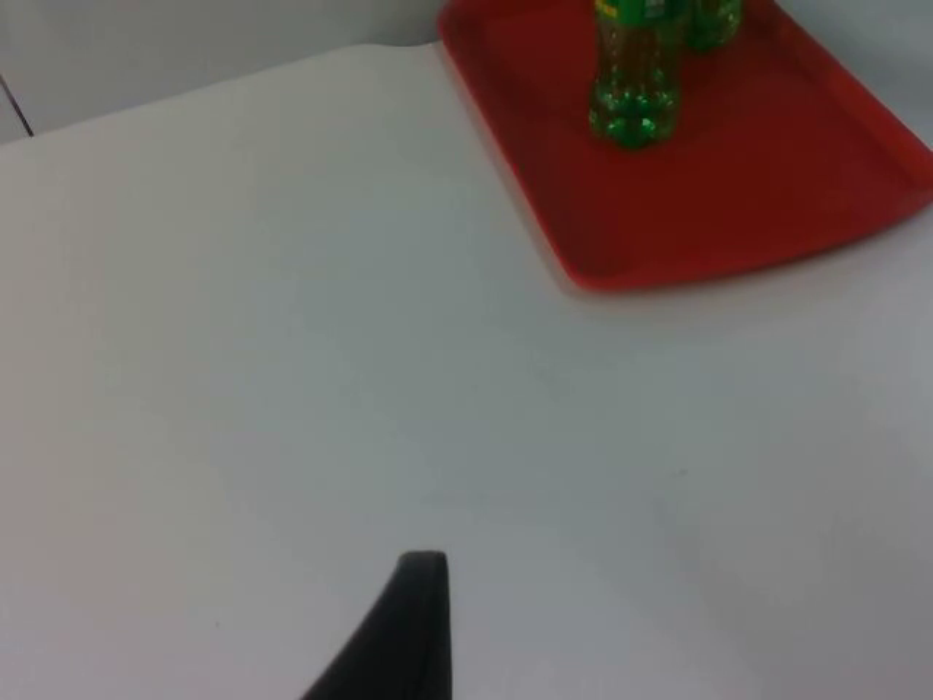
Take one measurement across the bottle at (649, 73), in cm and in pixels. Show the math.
Real span ~ 5.3 cm
Opposite edges: (599, 71), (679, 75)
Span in the image = sqrt((679 - 599)**2 + (75 - 71)**2) = 80 px
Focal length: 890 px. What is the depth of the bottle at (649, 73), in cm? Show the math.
Distance from the camera = focal length * real span / span in the image = 890 * 5.3 / 80 = 59.0 cm
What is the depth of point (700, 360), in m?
0.505
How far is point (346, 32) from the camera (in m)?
0.727
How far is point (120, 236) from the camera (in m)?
0.607
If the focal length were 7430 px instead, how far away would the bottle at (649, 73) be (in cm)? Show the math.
Distance from the camera = focal length * real span / span in the image = 7430 * 5.3 / 80 = 492.2 cm
